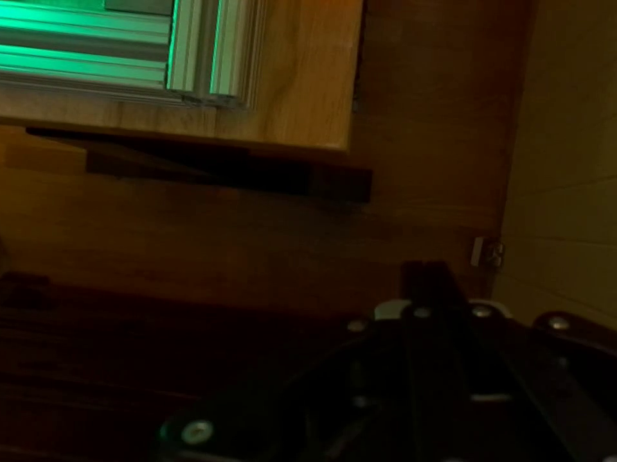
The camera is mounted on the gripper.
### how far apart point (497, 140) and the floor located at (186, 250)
79.7 centimetres

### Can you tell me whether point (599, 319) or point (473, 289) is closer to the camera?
point (599, 319)

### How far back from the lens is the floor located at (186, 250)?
118.9 centimetres

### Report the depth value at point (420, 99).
110.9 centimetres

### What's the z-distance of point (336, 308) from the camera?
113.2 centimetres

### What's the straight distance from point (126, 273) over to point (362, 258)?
58.8 centimetres

